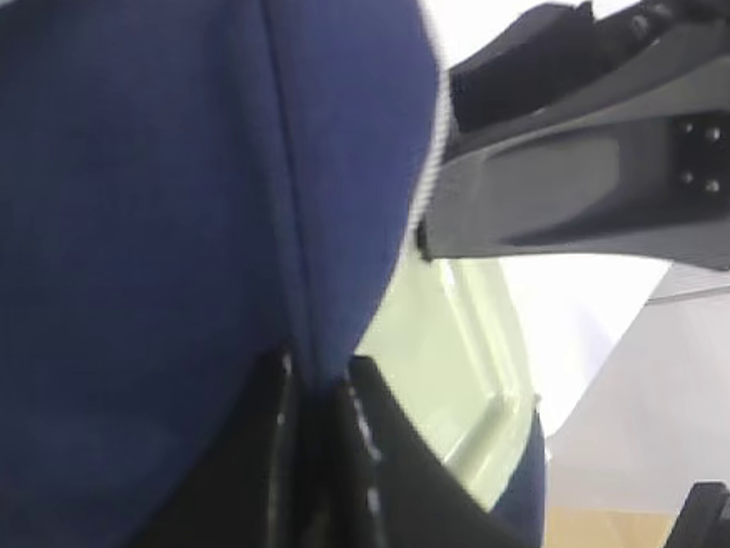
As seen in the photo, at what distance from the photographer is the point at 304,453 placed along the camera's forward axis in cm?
10.0

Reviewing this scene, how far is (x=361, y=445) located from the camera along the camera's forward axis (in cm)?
9.1

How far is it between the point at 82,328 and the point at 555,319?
480 millimetres

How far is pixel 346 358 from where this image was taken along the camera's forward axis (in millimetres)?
113

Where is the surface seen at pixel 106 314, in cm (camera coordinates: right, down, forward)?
(-3.7, 0.6, 11.8)

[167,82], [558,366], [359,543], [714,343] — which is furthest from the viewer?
[714,343]

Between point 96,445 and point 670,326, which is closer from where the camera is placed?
point 96,445

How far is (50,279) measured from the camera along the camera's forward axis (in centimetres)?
11.6

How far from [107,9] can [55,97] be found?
0.015 m

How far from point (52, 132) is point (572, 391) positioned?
49.4 cm

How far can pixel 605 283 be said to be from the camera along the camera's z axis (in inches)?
24.27

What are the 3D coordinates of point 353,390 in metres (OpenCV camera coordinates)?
(-0.002, 0.014, 0.104)

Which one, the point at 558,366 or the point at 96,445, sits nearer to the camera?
the point at 96,445

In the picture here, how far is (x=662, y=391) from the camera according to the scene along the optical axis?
3.058ft

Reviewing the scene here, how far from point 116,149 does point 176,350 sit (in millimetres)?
30

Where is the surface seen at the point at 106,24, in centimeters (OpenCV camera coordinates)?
(-3.7, -3.5, 11.2)

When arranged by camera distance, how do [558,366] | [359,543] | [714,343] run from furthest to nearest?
[714,343], [558,366], [359,543]

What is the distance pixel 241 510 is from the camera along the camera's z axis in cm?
7.9

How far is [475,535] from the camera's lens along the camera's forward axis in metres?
0.076

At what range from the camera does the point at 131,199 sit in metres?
0.116

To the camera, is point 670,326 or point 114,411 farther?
point 670,326

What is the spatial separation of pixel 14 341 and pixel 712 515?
62.7 centimetres

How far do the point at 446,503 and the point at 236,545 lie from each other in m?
0.021
